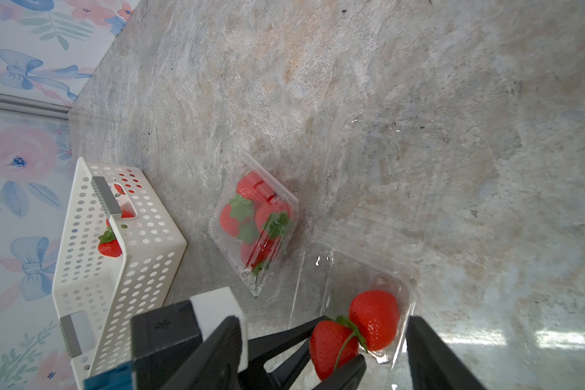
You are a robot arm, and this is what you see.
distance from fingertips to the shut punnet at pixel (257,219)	16.7 cm.
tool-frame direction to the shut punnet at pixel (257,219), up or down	Down.
